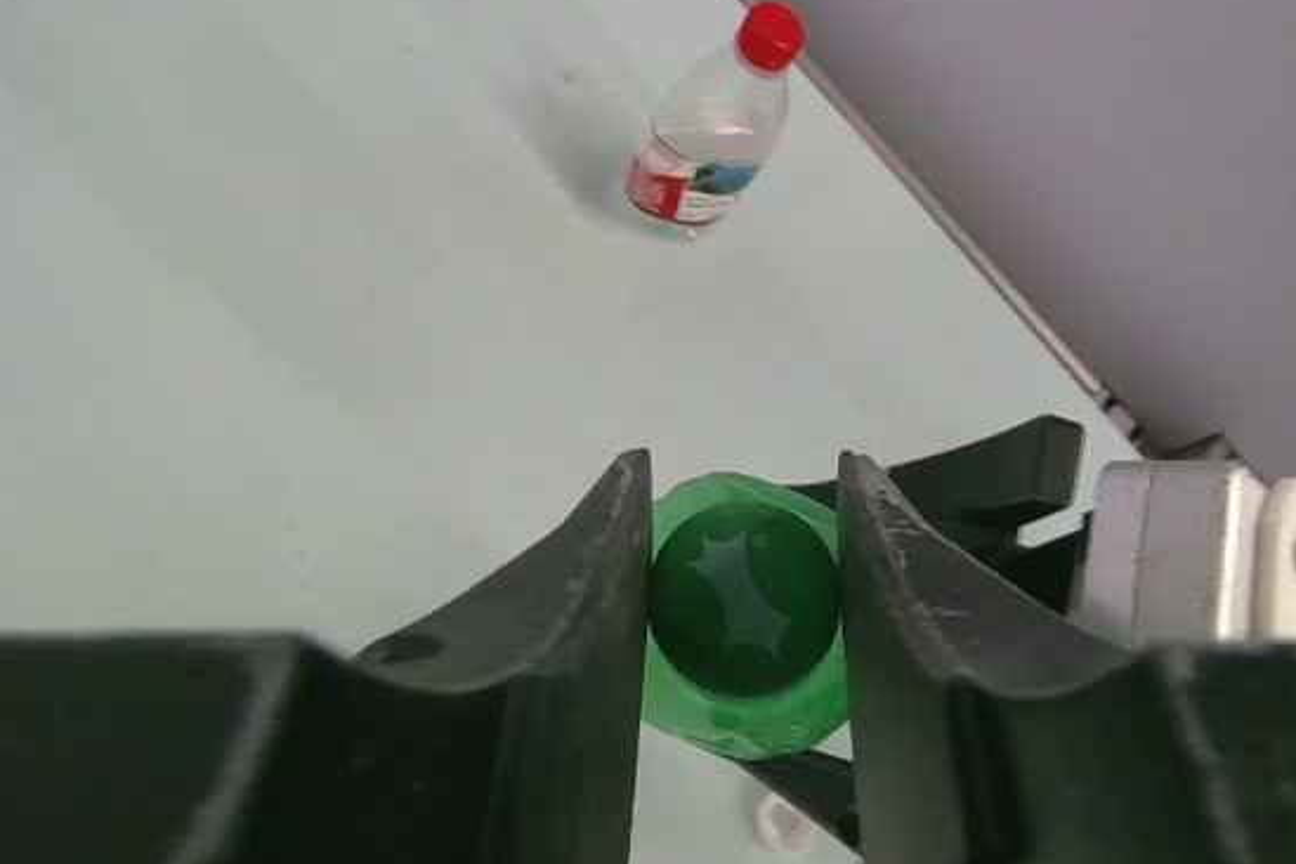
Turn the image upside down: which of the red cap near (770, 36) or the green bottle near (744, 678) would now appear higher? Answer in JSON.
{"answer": "the green bottle"}
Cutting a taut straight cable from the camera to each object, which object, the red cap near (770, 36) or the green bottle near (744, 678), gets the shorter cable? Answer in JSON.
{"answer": "the green bottle"}
